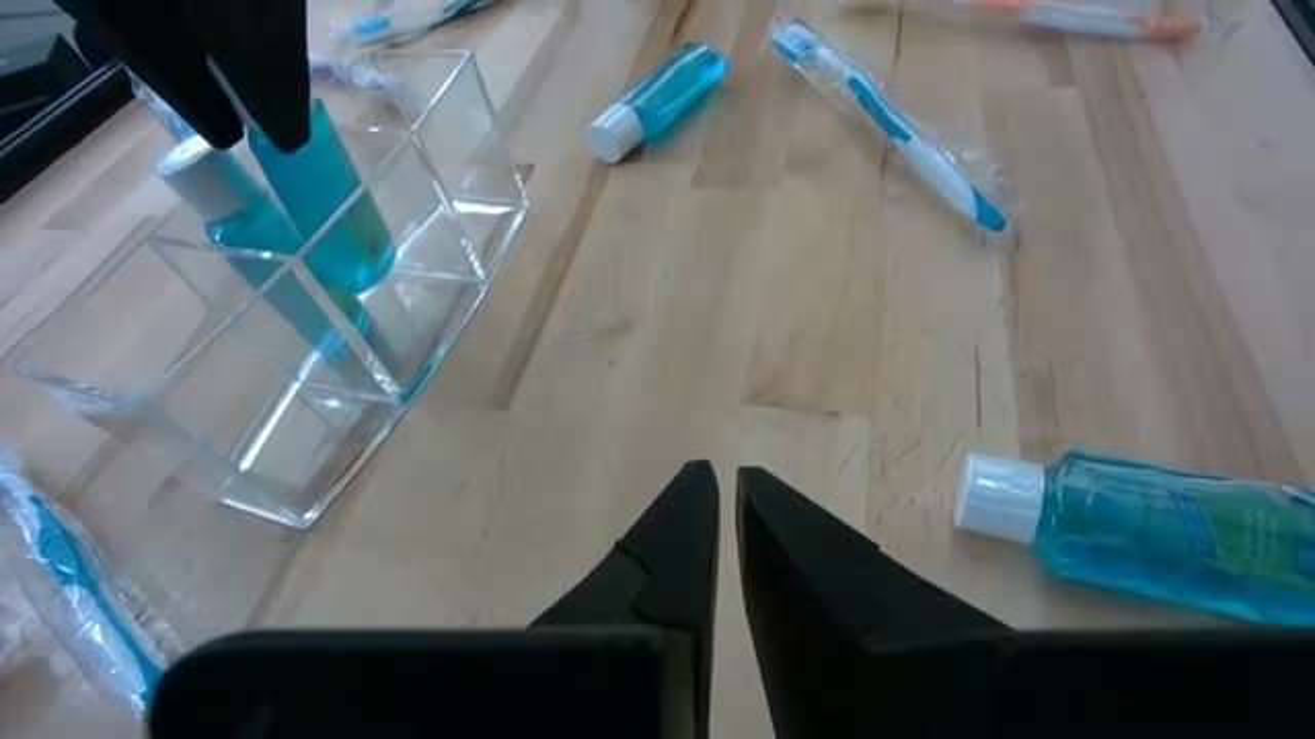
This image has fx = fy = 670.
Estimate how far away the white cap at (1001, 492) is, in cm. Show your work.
True size ≈ 2.1 cm
Edges: (994, 534), (1007, 459)
Size in pixels = sqrt((1007 - 994)^2 + (534 - 459)^2) = 76 px
Depth = focal length * true size / size in pixels = 670 * 2.1 / 76 = 18.5 cm
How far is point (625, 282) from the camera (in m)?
0.286
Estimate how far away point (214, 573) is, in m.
0.229
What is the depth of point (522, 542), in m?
0.218
